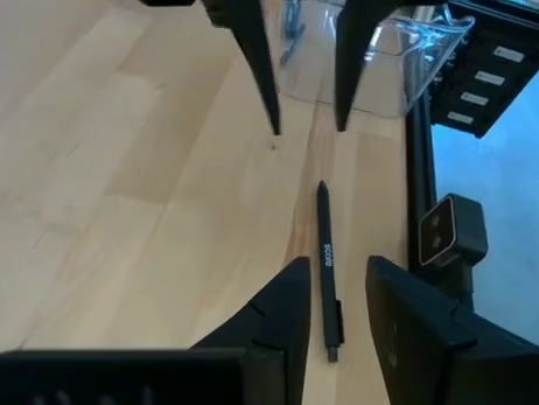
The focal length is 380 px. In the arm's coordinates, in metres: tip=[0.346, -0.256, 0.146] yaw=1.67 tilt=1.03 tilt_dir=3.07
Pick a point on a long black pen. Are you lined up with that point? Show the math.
Long black pen: pixel (330, 304)
Where the gripper would land if lowered vertically: (252, 395)
Offset right in the picture ≈ 0.048 m
Offset up in the picture ≈ 0.060 m
Picture right, in the arm's axes = (cos(yaw), sin(yaw)) = (cos(1.67), sin(1.67)) = (-0.099, 0.995)
Picture up, in the arm's axes = (-sin(yaw), cos(yaw)) = (-0.995, -0.099)
Move = offset right × picture right + offset up × picture up = 0.048 × (-0.099, 0.995) + 0.060 × (-0.995, -0.099) = (-0.064, 0.042) m
Target = tip + move = (0.346, -0.256) + (-0.064, 0.042) = (0.282, -0.214) m
Length of the move = √((-0.064)² + 0.042²) = 0.077 m
Lined up (within 0.02 m)? 0.077 ≥ 0.02, so no
